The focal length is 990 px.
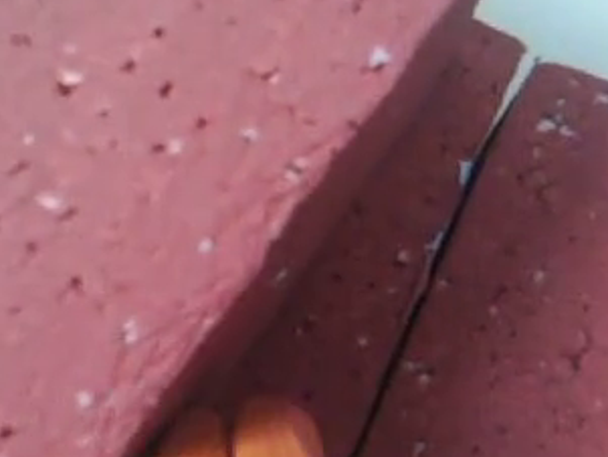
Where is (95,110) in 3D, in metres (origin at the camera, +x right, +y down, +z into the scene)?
(-0.023, -0.013, 0.110)

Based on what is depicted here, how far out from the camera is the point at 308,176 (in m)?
0.11

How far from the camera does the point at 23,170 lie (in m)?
0.11

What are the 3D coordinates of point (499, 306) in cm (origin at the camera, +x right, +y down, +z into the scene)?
(3.0, 1.2, 15.5)

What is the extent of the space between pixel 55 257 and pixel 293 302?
54mm

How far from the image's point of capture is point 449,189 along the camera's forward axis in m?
0.16

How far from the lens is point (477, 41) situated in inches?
6.42

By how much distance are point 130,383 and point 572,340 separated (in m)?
0.08

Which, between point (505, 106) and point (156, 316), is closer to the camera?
point (156, 316)

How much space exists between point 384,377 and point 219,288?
5.3 centimetres

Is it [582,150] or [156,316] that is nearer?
[156,316]

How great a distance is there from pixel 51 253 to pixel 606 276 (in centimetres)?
8.9

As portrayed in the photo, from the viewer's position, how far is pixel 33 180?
0.356ft

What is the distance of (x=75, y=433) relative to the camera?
10.2 centimetres

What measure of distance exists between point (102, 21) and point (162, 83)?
1.0cm

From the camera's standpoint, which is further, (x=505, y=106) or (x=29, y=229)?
(x=505, y=106)

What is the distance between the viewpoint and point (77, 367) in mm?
104

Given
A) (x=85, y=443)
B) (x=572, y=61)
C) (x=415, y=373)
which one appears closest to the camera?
(x=85, y=443)

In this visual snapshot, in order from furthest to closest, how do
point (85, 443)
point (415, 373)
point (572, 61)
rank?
point (572, 61) → point (415, 373) → point (85, 443)

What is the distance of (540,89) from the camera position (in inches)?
6.39

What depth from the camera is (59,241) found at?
0.11 m

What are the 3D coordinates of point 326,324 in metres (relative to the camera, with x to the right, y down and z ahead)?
(0.003, 0.015, 0.153)
